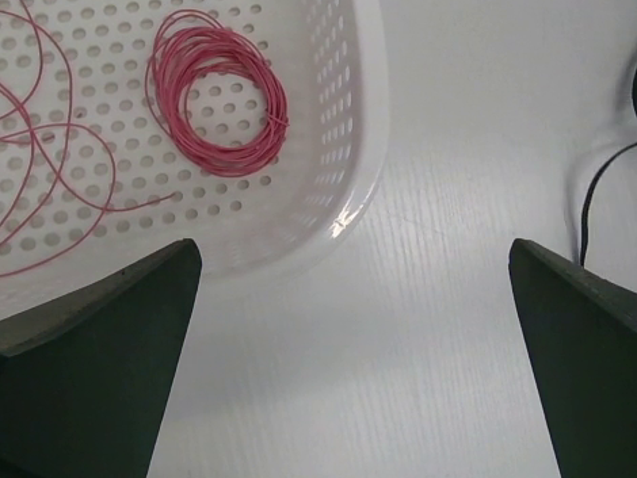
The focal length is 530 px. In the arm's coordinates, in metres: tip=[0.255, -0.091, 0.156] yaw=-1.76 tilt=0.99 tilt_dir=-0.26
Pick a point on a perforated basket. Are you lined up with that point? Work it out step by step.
Perforated basket: pixel (362, 102)
Spot straight below the gripper: (338, 250)
Error right in the image ≈ 0.010 m
Error up in the image ≈ 0.060 m
Image right, in the arm's axes = (cos(yaw), sin(yaw)) = (cos(-1.76), sin(-1.76)) = (-0.188, -0.982)
Image up, in the arm's axes = (-sin(yaw), cos(yaw)) = (0.982, -0.188)
Move = error right × image right + error up × image up = 0.010 × (-0.188, -0.982) + 0.060 × (0.982, -0.188) = (0.057, -0.021) m
New position = tip + move = (0.255, -0.091) + (0.057, -0.021) = (0.312, -0.112) m
Distance to move = √(0.057² + (-0.021)²) = 0.061 m
Lined up (within 0.02 m)? 0.061 ≥ 0.02, so no
